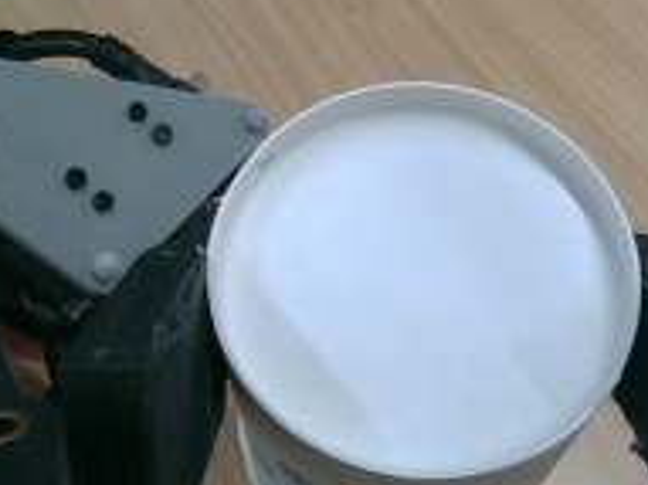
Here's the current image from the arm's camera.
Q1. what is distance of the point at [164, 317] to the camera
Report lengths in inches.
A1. Approximately 3.0 inches.

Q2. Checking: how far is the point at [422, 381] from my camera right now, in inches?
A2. Estimated at 3.3 inches.

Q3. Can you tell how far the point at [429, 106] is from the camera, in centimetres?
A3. 10.1 centimetres.

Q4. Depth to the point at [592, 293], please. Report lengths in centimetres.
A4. About 8.7 centimetres from the camera.

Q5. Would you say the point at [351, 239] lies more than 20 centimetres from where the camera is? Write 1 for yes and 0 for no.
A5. 0

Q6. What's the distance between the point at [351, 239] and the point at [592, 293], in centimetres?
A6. They're about 3.0 centimetres apart.

